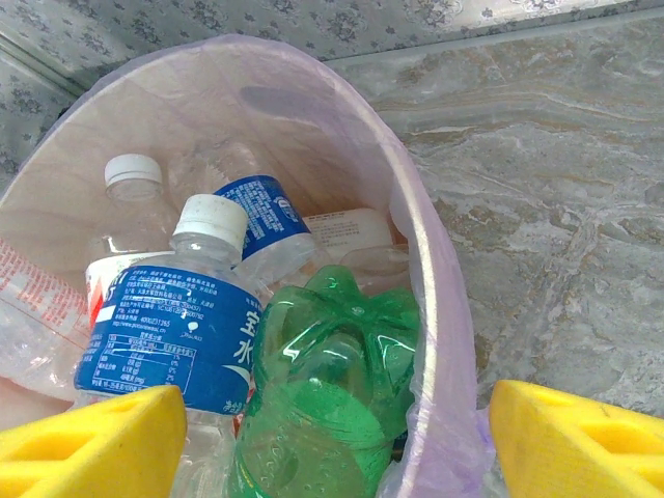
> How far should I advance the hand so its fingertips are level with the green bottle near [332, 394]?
2.0 cm
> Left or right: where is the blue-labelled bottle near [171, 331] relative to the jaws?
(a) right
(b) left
b
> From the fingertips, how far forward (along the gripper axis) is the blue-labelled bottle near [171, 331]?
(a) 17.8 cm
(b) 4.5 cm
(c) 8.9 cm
b
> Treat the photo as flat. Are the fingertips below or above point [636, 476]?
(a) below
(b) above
b
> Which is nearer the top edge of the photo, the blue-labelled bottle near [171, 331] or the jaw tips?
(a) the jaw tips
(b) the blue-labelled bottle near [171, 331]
b
